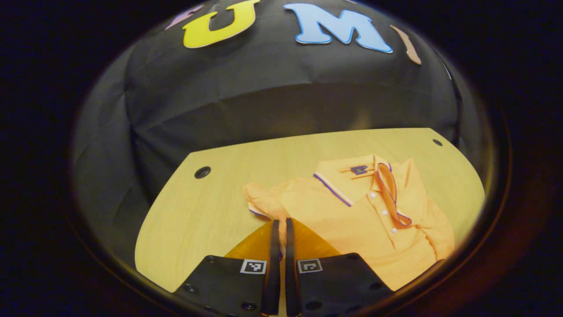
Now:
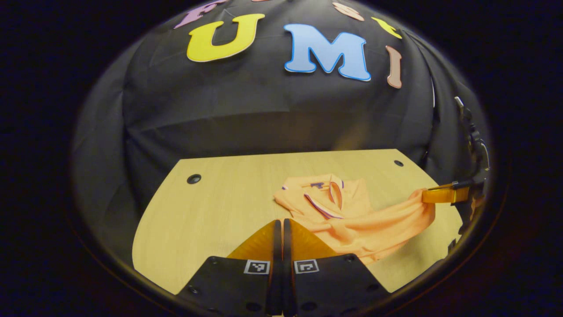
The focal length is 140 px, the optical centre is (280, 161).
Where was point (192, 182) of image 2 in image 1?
[200, 176]
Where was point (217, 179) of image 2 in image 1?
[230, 170]
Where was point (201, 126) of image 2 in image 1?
[209, 112]
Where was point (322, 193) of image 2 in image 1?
[368, 179]
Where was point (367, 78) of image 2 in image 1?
[389, 50]
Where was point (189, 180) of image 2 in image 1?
[197, 174]
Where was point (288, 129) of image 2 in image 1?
[312, 105]
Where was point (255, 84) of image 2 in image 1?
[265, 59]
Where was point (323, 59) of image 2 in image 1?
[336, 31]
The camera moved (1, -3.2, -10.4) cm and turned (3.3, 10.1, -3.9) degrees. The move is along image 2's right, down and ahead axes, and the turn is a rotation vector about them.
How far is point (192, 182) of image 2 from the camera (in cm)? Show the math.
Match in image 1: (200, 176)
Lens distortion: too large to triangulate
Depth ≈ 39.9 cm
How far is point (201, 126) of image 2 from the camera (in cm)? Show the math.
Match in image 1: (209, 112)
Lens distortion: too large to triangulate
Depth ≈ 50.3 cm
